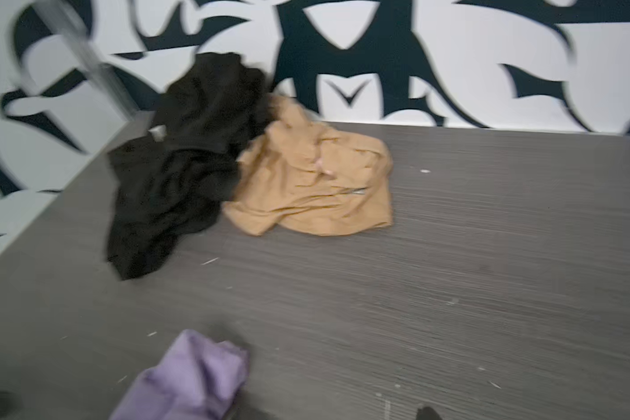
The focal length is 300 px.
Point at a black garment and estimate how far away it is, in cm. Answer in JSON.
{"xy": [178, 174], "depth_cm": 44.7}
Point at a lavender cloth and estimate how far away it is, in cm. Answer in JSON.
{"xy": [176, 402], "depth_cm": 32.4}
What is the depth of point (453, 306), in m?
0.350
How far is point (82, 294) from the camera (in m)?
0.463
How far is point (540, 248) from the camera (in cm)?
37.1
